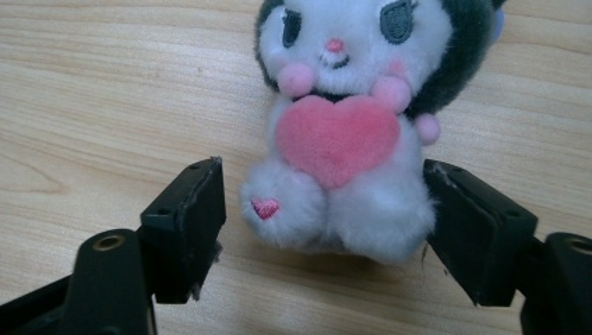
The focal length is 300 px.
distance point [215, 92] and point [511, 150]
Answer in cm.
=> 12.6 cm
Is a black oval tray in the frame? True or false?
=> False
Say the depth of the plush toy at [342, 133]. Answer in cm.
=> 7.7 cm
